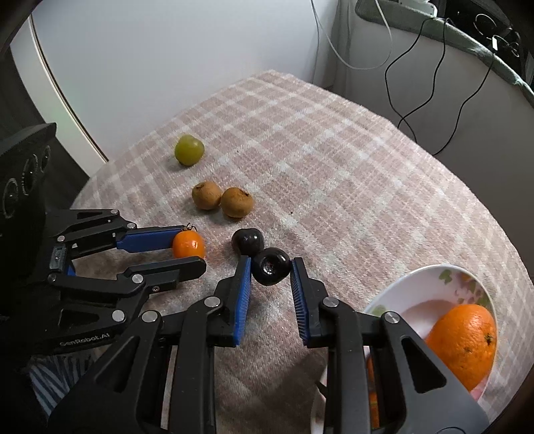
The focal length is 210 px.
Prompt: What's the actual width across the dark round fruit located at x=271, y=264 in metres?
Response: 0.024 metres

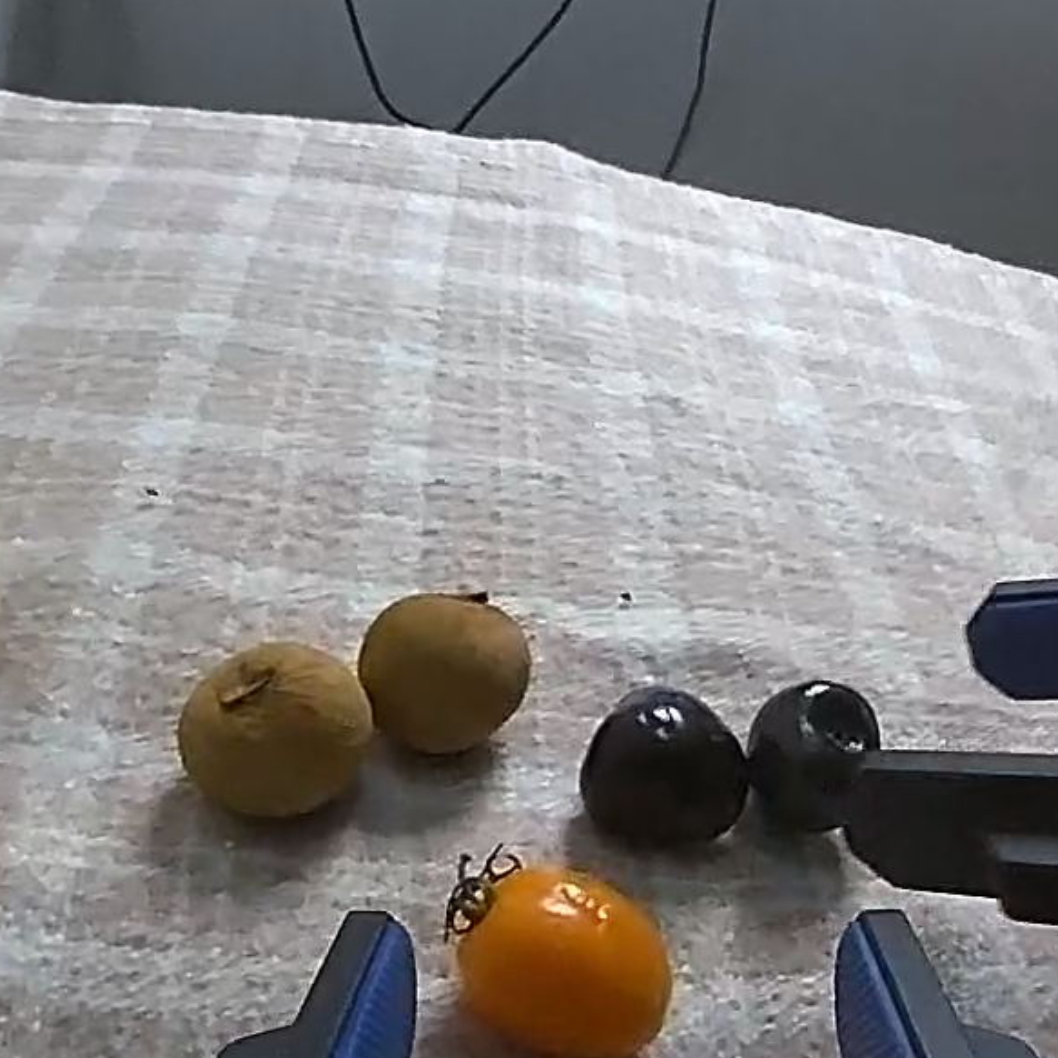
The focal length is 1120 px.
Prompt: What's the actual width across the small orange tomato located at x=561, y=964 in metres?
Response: 0.030 metres

